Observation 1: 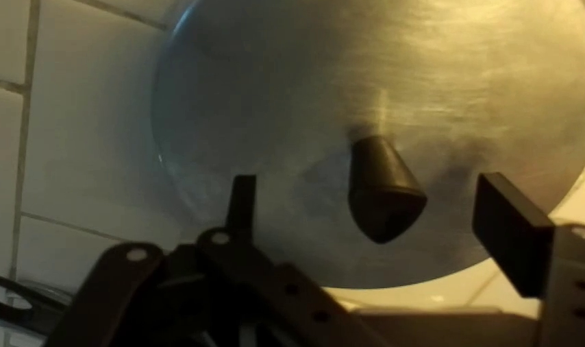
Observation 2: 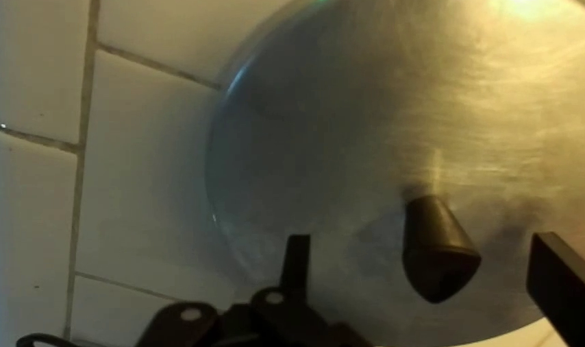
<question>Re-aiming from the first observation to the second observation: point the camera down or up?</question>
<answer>up</answer>
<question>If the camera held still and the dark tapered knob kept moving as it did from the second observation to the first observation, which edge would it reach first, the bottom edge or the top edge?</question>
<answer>the top edge</answer>
